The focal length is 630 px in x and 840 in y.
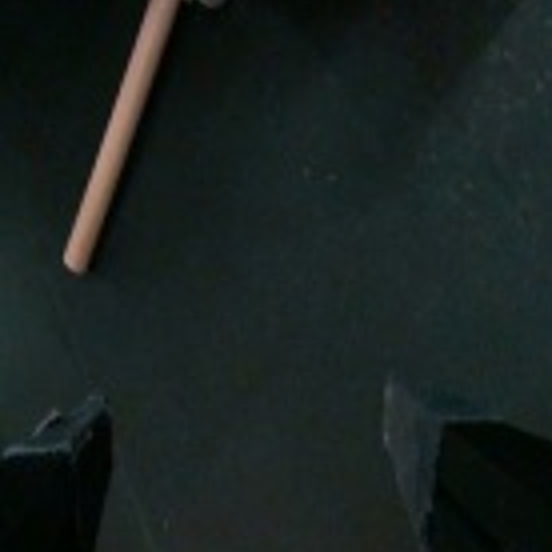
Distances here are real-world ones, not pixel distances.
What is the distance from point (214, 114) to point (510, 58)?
13.8cm

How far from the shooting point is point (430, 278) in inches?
9.84

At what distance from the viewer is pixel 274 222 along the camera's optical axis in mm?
291

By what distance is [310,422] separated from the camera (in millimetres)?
274

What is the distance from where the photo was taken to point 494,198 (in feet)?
0.79

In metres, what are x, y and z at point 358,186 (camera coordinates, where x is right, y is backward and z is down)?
(0.034, -0.269, -0.028)

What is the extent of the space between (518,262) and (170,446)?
0.576 ft

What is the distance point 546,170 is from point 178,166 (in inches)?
6.88

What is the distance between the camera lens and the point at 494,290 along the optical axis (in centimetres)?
23.7

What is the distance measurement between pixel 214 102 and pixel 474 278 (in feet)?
0.48

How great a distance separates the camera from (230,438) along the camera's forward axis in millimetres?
294

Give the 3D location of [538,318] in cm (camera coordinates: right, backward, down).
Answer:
(9.1, -22.8, 1.2)

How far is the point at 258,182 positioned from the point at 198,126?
0.153 feet

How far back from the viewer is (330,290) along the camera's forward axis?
0.897 ft

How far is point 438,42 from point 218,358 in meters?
0.14

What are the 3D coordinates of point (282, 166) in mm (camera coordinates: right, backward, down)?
(2, -291, -37)

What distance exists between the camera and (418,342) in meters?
0.25

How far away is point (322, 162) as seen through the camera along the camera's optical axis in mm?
280
